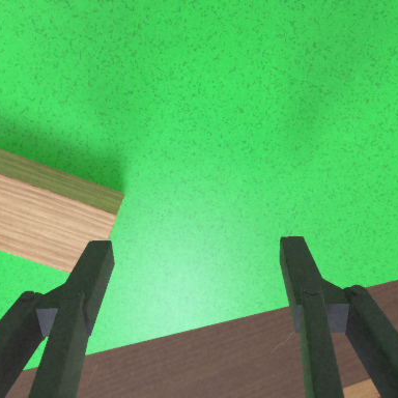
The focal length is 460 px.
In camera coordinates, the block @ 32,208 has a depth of 20.6 centimeters.
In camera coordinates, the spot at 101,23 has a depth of 19.2 centimeters.
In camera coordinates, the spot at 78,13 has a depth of 19.1 centimeters.
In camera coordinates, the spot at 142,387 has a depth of 28.7 centimeters.
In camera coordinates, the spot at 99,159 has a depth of 21.9 centimeters.
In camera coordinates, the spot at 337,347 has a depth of 26.9 centimeters.
